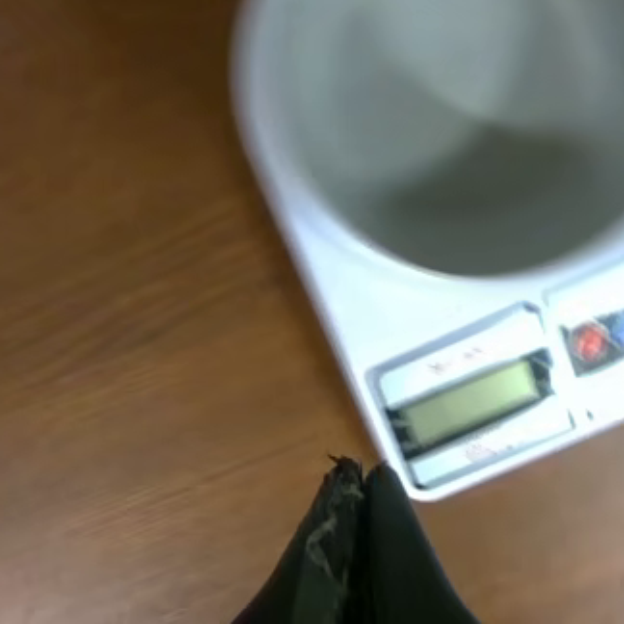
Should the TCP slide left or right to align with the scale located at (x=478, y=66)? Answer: right
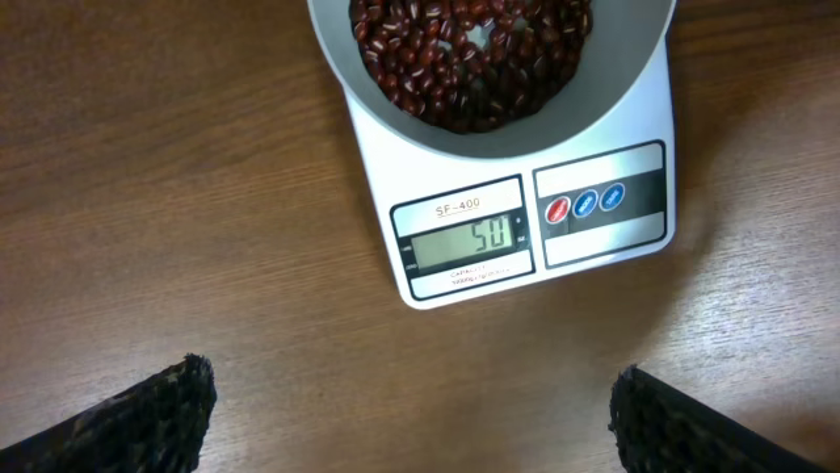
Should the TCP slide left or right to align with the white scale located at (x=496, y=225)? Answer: right
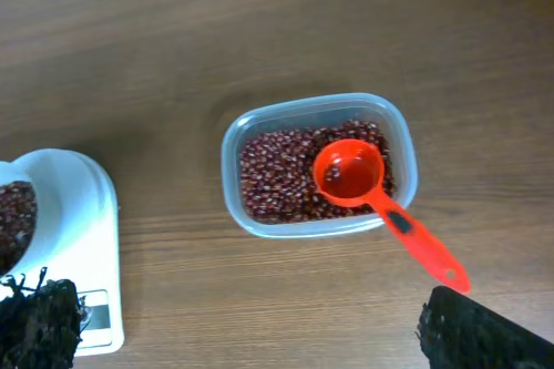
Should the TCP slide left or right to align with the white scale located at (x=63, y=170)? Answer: left
